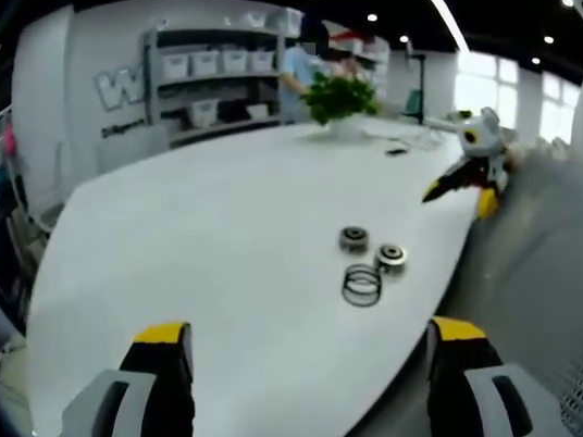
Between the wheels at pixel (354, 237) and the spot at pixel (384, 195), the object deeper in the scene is the spot at pixel (384, 195).
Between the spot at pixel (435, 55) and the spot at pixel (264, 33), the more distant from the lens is the spot at pixel (435, 55).
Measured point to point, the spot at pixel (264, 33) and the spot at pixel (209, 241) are 2.553 metres apart.
